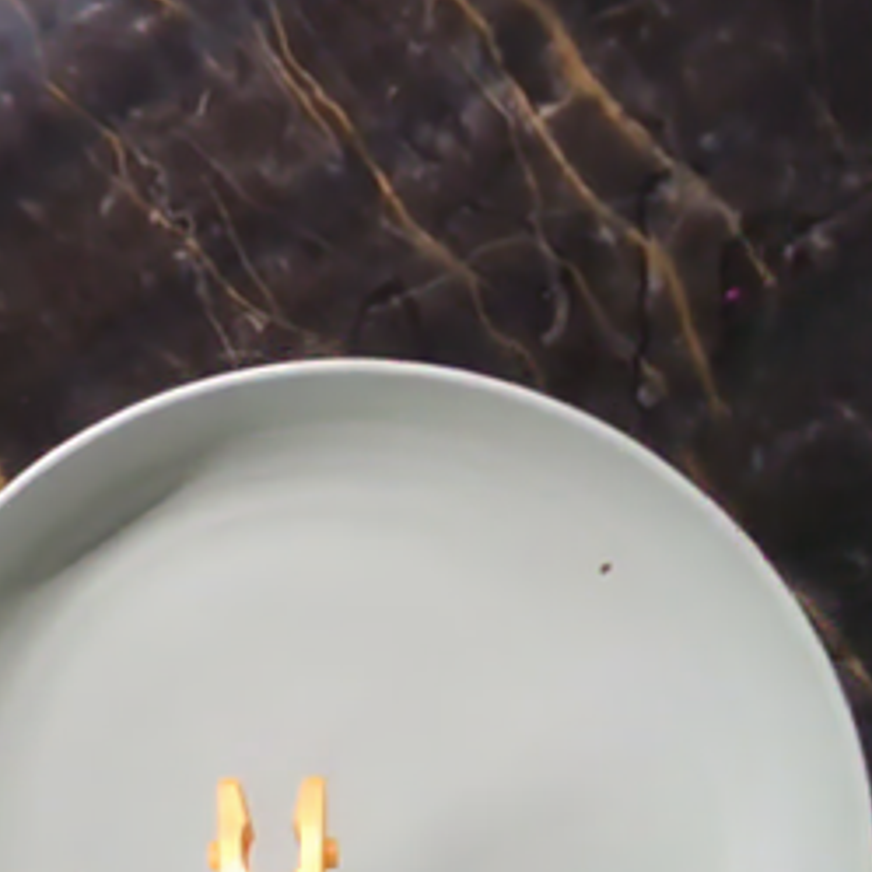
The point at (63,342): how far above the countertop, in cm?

The point at (63,342) is 0.0 cm above the countertop.

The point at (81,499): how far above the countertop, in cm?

Measured up from the countertop, the point at (81,499) is at 2.0 cm.

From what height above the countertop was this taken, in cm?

The camera is 32.3 cm above the countertop.

